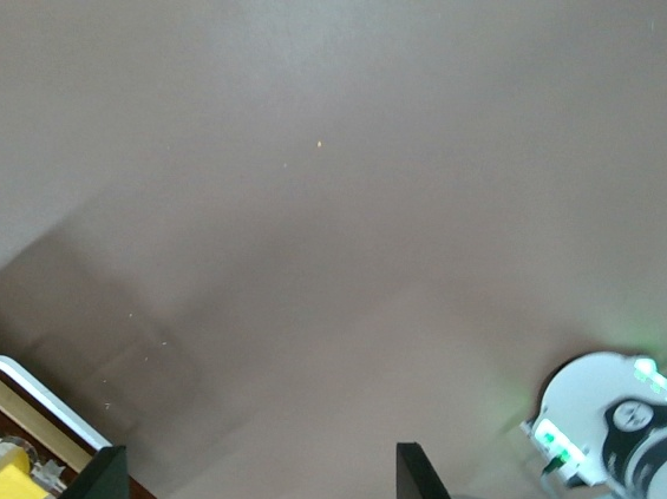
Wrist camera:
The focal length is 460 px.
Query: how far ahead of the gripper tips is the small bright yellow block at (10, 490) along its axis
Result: 258 mm
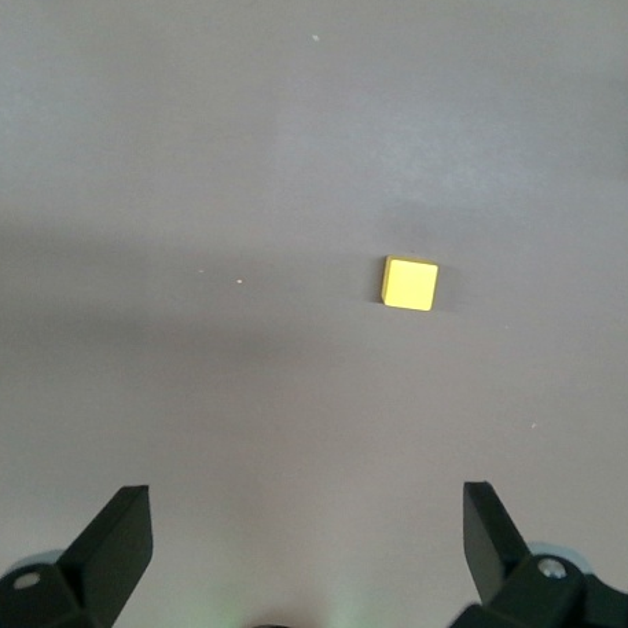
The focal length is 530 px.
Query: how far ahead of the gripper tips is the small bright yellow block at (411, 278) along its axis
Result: 402 mm
